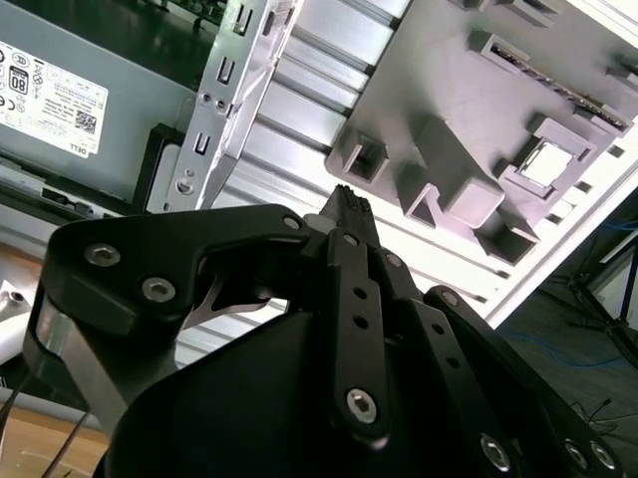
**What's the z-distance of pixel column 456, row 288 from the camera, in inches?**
Depth: 17.8 in.

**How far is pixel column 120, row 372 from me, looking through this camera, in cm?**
Its depth is about 6.8 cm.

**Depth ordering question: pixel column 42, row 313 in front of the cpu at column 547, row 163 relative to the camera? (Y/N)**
Y.

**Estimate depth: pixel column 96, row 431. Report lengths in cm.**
Its depth is about 89.0 cm.

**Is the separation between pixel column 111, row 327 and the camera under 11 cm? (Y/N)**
Y.

